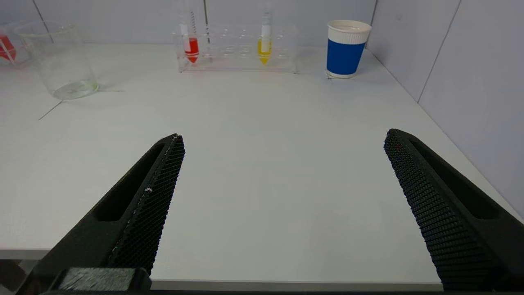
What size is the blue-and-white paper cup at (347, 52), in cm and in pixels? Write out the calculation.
Actual size ≈ 10.8 cm
Endpoints: (347, 77), (349, 20)
Size in pixels = √((349 − 347)² + (77 − 20)²) = 57 px
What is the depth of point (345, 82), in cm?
50.4
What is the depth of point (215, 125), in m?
0.384
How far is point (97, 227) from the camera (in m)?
0.073
